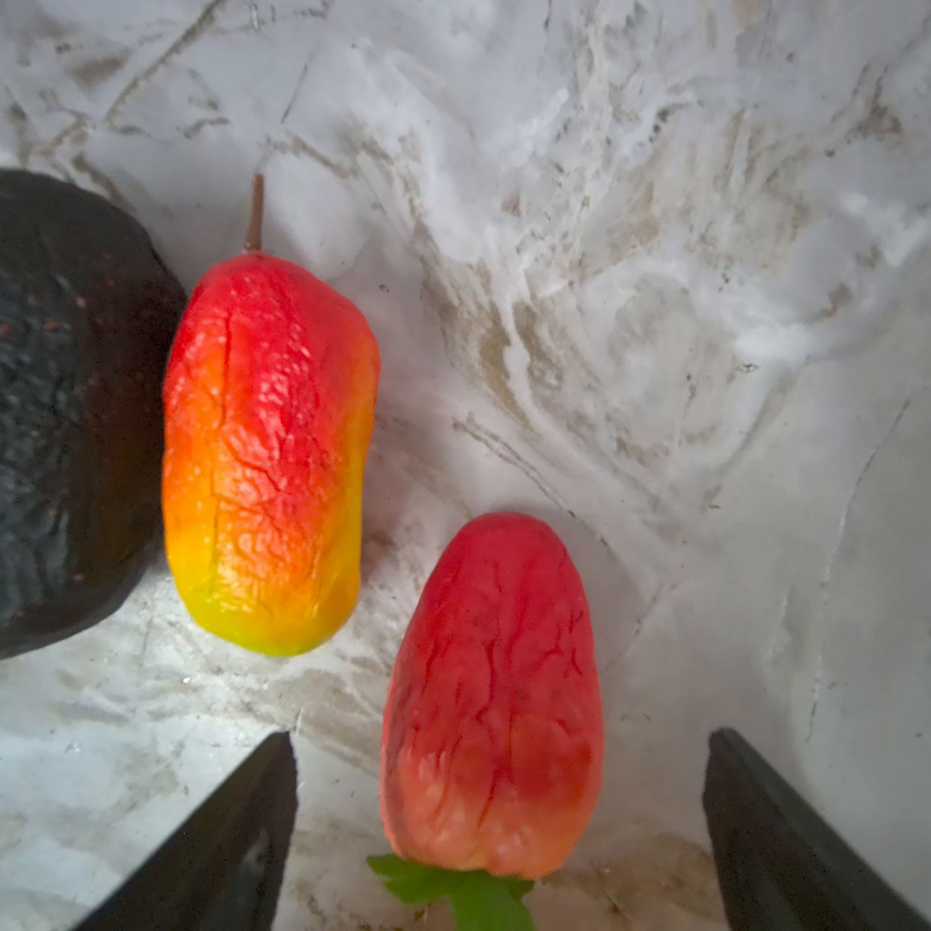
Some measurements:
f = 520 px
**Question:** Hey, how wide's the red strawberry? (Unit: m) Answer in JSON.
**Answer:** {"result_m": 0.047}

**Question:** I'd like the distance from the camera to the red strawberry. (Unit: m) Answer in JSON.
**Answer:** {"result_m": 0.107}

